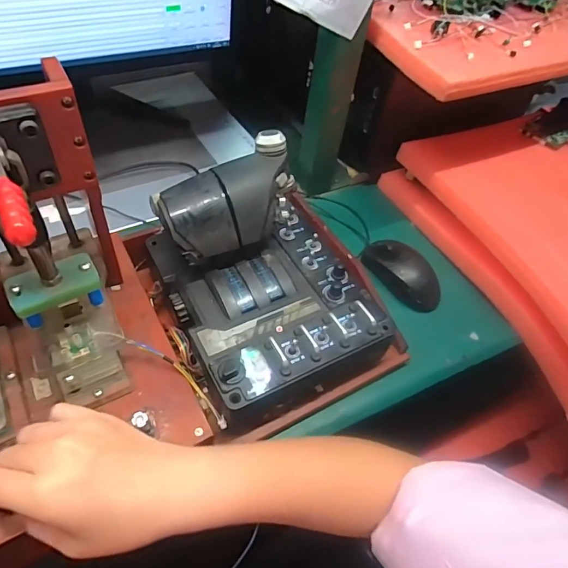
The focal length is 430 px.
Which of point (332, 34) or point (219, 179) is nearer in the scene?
point (219, 179)

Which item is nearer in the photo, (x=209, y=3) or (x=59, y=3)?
(x=59, y=3)

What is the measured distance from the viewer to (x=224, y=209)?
42.0 cm

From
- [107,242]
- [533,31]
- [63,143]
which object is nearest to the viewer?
[63,143]

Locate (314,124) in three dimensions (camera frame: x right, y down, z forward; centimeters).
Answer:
(3.8, -21.0, 57.1)

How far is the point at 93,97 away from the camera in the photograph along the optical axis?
67.4cm

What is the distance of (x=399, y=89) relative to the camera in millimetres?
540

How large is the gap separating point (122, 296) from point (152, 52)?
1.484 feet

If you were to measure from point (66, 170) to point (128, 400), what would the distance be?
0.184 m

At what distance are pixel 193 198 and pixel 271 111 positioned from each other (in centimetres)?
45.0

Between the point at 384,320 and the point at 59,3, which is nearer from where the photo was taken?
the point at 384,320

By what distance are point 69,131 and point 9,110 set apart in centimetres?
4.3

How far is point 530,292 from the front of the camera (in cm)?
49.2

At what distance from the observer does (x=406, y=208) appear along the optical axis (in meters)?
0.632

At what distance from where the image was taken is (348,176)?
66.1cm

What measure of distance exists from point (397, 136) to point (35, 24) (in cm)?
51.5

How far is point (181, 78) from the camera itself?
30.45 inches

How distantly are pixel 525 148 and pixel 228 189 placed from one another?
18.17 inches

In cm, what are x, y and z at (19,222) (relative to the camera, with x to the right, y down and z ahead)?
(-12.6, -2.9, 20.1)

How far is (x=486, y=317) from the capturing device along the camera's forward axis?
53.8 centimetres

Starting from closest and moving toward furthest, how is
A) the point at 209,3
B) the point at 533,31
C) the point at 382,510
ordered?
the point at 382,510 → the point at 533,31 → the point at 209,3

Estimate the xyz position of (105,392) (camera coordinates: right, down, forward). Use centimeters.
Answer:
(-14.4, 8.7, 34.3)

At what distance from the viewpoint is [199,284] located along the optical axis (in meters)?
0.442
